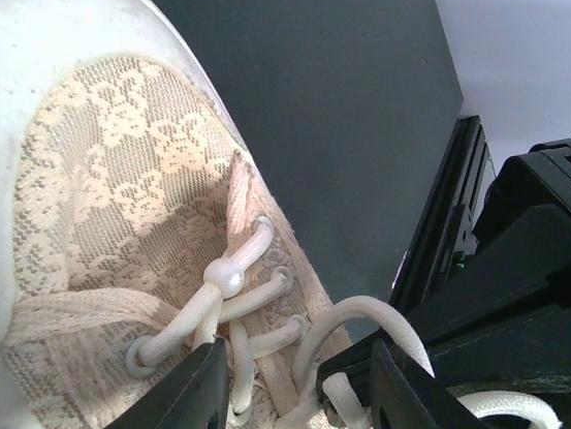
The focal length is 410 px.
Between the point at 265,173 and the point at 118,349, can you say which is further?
the point at 265,173

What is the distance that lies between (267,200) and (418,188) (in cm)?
26.9

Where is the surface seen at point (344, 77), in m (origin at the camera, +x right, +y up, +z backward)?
(0.039, 0.092, -0.273)

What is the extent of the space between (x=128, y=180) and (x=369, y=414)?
0.271 feet

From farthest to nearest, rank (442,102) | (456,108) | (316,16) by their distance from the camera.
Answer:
1. (456,108)
2. (442,102)
3. (316,16)

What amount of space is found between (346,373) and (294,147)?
0.455 ft

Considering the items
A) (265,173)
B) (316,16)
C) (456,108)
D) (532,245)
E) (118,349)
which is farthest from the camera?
(456,108)

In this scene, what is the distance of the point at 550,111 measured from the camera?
52.3 cm

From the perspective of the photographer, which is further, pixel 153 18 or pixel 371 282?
pixel 371 282

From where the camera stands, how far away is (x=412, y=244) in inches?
13.10

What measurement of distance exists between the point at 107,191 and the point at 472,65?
55.7cm

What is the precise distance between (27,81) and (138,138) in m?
0.028

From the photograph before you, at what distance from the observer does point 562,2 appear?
1.496ft

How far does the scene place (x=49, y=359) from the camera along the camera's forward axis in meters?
0.072

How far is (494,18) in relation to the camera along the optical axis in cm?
49.2

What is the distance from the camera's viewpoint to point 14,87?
70mm

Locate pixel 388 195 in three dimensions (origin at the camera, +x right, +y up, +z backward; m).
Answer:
(0.078, 0.014, -0.306)

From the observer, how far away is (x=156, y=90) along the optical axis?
0.095m

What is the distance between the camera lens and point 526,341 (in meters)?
0.090

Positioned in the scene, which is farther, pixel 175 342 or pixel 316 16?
pixel 316 16

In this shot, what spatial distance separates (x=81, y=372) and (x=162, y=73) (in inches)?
2.61

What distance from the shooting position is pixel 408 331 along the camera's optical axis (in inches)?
3.59

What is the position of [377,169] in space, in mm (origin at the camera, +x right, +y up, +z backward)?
(67, 33, -295)
